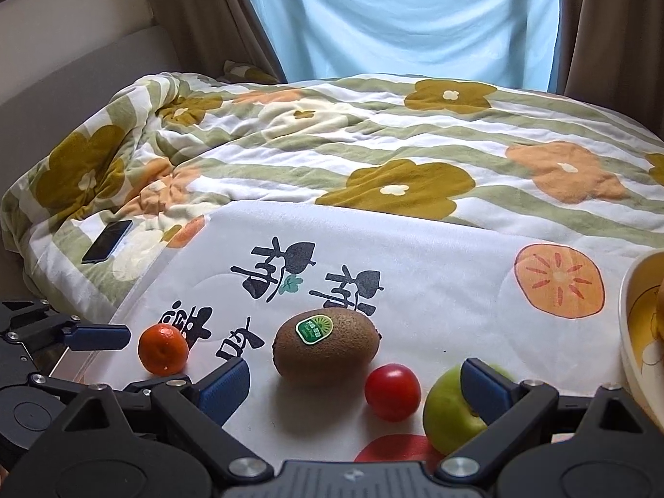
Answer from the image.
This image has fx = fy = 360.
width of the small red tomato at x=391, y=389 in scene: 1.2 inches
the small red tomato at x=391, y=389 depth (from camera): 7.4 inches
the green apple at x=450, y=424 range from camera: 6.0 inches
